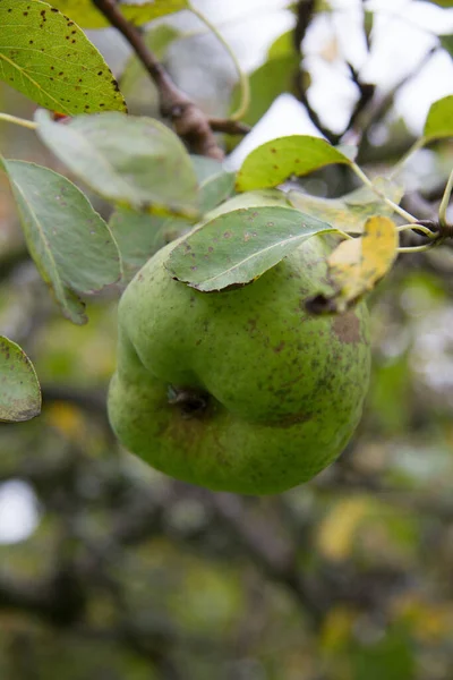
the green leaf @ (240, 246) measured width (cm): 2.1
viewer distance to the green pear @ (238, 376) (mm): 350
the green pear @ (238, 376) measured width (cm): 8.1
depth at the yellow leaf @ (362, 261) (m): 0.293
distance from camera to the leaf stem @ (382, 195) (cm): 36.6
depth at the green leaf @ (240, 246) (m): 0.335
